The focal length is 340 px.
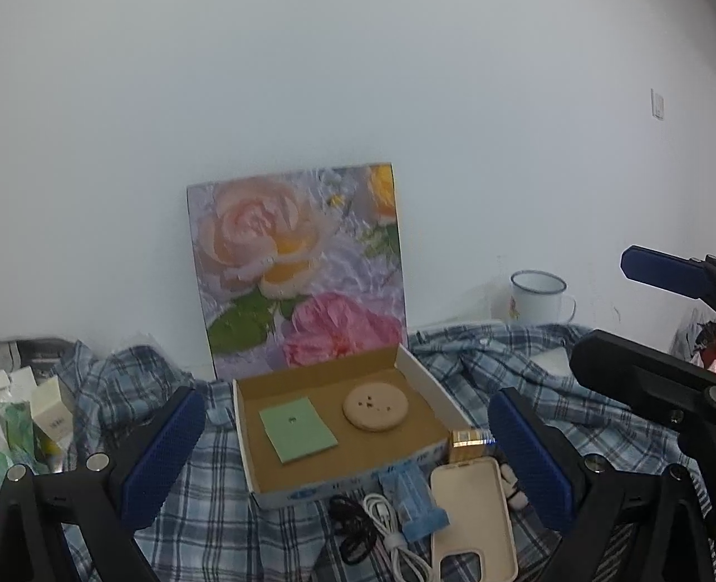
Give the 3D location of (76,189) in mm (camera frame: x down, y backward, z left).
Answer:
(-157, -377, 433)

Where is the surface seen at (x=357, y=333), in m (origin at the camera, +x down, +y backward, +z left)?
(0.063, -0.508, 0.000)

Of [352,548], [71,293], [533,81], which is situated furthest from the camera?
[533,81]

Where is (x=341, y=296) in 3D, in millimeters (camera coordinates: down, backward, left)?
(7, -495, 25)

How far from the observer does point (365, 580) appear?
0.217m

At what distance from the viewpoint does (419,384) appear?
1.470ft

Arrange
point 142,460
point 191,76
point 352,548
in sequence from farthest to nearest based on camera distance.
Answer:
1. point 191,76
2. point 352,548
3. point 142,460

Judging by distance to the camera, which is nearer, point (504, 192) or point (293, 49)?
point (293, 49)

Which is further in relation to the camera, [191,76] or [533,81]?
[533,81]

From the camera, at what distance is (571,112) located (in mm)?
563

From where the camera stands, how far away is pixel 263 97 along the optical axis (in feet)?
1.378

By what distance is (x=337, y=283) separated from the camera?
1.612ft

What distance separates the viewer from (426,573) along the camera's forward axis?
21.1 centimetres

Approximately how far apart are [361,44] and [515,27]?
13.17 inches

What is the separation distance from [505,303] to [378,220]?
1.186ft

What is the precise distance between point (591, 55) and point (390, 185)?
65.6 cm

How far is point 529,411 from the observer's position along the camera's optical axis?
3.48 inches

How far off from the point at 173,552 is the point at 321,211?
18.26 inches

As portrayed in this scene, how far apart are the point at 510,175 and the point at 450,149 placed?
0.144 meters

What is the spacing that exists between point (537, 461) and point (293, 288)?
43.3 cm

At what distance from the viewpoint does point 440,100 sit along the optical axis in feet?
1.603

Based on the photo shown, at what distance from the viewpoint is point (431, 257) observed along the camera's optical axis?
1.922ft

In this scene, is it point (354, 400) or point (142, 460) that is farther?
point (354, 400)
